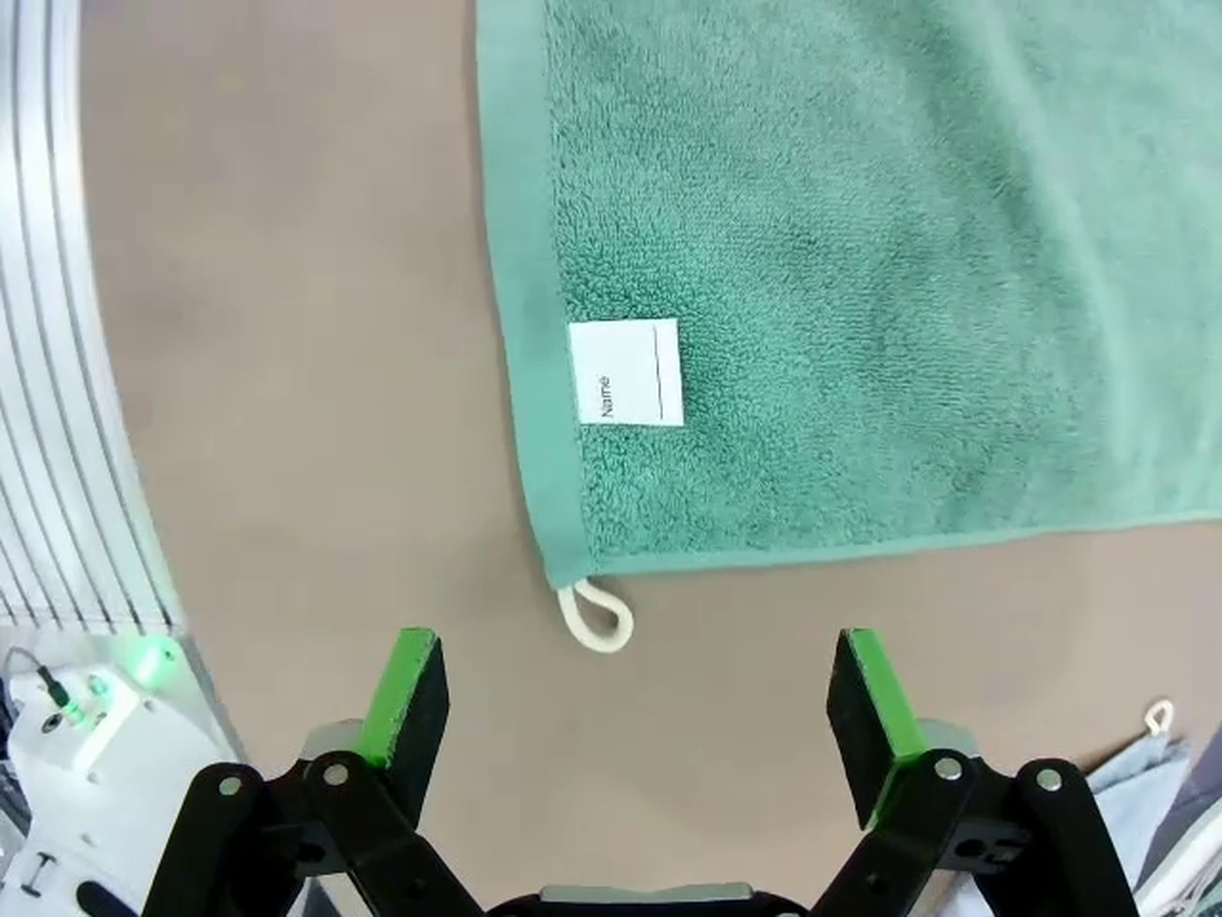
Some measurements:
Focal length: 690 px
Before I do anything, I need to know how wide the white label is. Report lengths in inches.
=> The white label: about 1.2 inches.
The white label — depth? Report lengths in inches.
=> Depth: 7.8 inches.
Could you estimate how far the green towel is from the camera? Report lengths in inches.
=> Roughly 7.2 inches from the viewpoint.
